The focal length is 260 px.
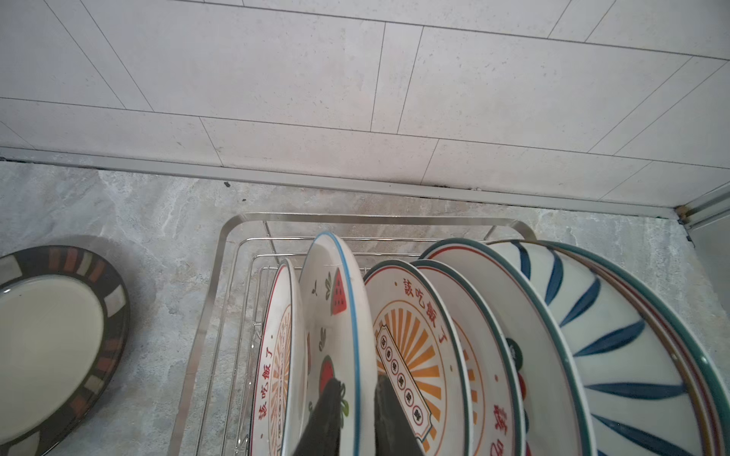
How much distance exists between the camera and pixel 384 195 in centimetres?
40.1

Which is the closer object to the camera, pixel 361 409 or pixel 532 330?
pixel 361 409

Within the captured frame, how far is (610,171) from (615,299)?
0.37 m

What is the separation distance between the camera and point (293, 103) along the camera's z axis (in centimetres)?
32.8

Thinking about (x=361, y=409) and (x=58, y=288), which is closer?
(x=361, y=409)

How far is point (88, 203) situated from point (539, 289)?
55.1cm

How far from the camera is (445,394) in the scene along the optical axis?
0.15 meters

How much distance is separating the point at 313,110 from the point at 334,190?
110mm

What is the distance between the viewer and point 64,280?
0.998ft

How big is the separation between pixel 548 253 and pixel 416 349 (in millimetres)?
114

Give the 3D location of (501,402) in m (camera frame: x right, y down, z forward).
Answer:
(0.082, 0.080, 0.140)

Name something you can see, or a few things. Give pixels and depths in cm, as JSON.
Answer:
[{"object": "watermelon plate", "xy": [335, 300], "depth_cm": 15.1}, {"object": "blue-striped plate", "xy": [616, 347], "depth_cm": 14.4}]

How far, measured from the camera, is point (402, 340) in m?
0.20

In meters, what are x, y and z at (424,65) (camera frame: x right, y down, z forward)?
(0.080, -0.185, 0.280)

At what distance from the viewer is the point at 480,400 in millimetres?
157

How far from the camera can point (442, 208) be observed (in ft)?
1.29

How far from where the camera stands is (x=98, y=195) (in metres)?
0.37

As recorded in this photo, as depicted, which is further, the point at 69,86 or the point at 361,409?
the point at 69,86
